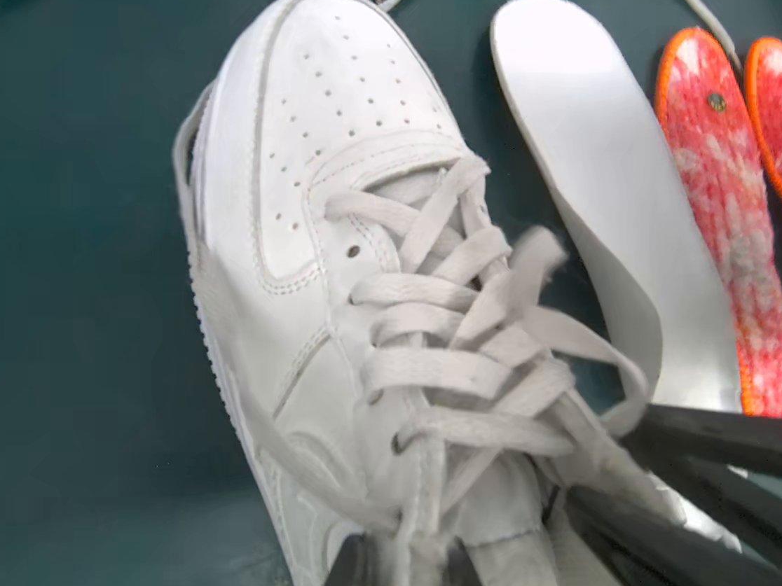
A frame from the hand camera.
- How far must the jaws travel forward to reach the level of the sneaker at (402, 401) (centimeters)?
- Approximately 1.0 cm
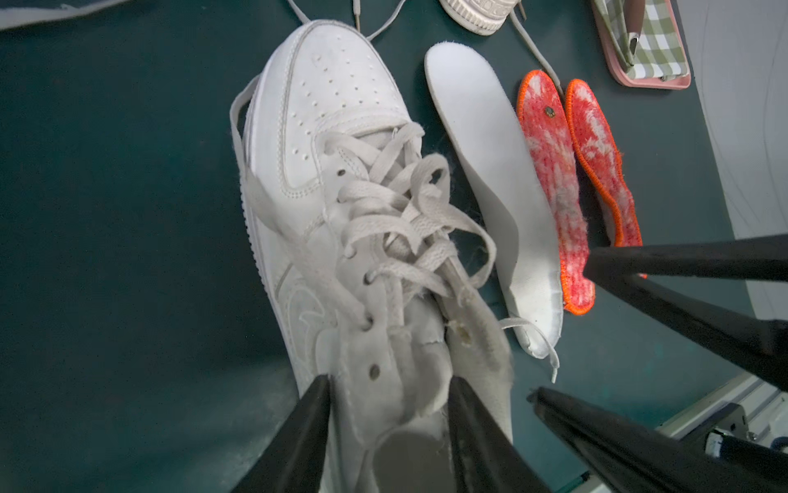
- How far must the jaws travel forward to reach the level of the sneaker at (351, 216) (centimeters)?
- Approximately 3.8 cm
